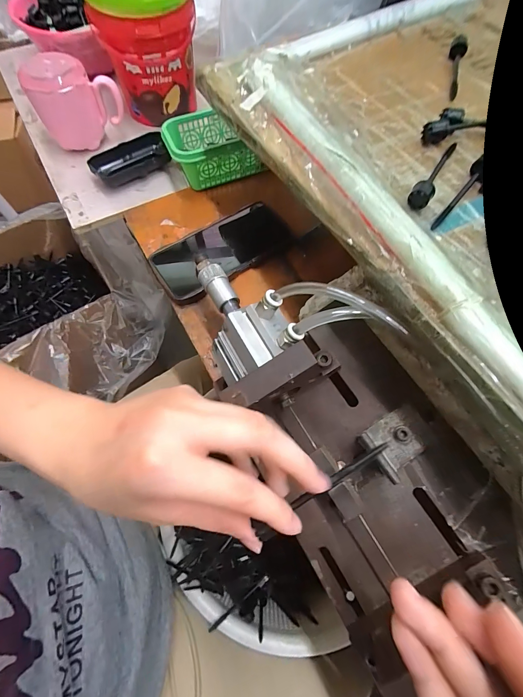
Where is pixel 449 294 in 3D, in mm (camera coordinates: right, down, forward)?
(109, -31, 182)

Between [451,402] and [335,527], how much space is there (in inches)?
5.42

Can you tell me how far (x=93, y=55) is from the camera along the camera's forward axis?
1.630 ft

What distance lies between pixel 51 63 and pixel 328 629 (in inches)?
30.30

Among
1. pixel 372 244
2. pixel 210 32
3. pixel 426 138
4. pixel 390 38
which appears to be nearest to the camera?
pixel 372 244

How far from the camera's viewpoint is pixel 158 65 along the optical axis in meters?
0.417

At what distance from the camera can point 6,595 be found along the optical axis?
0.515 ft

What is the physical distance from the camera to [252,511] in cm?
14.8

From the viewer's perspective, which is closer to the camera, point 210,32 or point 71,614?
point 71,614

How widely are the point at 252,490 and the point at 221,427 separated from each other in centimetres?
3.3

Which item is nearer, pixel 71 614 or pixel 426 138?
pixel 71 614

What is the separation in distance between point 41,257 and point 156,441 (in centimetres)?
92.3

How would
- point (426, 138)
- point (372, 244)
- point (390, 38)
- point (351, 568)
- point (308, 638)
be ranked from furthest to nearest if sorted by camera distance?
point (308, 638)
point (390, 38)
point (426, 138)
point (351, 568)
point (372, 244)

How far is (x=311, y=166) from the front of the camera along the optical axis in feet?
0.792

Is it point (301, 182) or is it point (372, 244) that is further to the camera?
point (301, 182)

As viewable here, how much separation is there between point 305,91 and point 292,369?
252 mm

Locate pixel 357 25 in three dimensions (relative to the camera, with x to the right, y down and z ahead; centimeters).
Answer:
(9.7, -32.8, 31.9)

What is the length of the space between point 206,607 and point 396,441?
1.075ft

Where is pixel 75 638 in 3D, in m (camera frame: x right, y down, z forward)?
(-0.124, 0.193, 0.209)

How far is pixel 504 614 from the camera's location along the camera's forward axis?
0.366 feet

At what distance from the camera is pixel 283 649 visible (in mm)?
368

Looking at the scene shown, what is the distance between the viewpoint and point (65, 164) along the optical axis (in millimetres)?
449

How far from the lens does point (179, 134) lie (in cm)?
43.1
